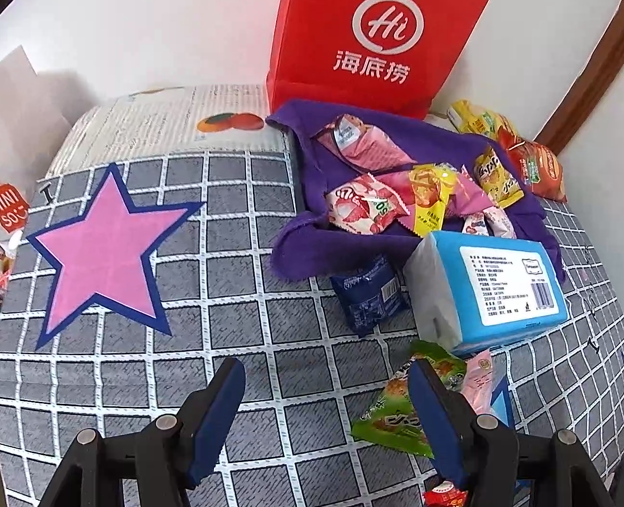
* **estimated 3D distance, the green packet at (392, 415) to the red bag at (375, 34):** 373 millimeters
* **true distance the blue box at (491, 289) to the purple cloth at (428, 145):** 251 millimeters
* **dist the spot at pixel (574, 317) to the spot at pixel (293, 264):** 376 millimeters
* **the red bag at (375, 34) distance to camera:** 267 millimeters
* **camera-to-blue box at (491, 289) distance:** 189 millimeters
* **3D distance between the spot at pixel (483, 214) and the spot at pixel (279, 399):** 290 millimeters
